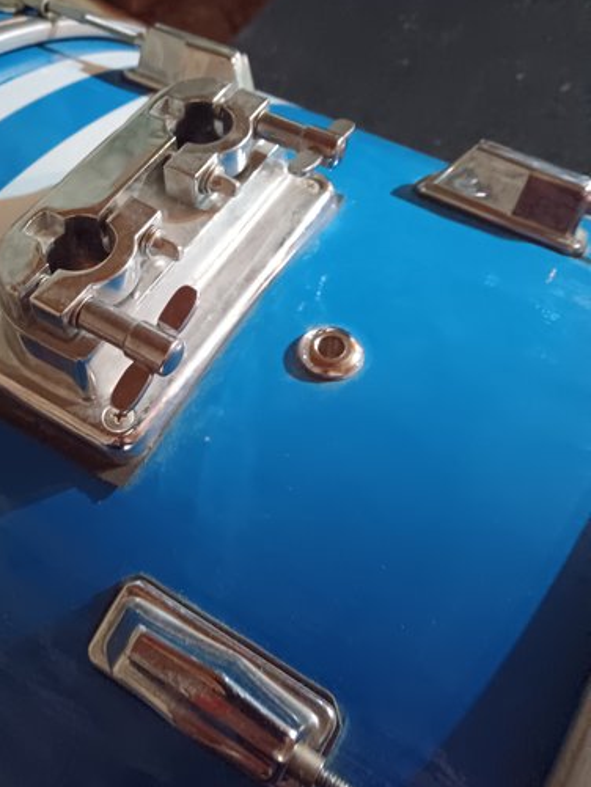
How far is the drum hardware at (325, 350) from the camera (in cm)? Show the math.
Edge pixels: (295, 352), (364, 352)
Physical size ~ 2.3 cm
Size in the image = 364 - 295 = 69 px
Focal length ~ 780 px
Depth = focal length * physical size / size in the image = 780 * 2.3 / 69 = 26.0 cm
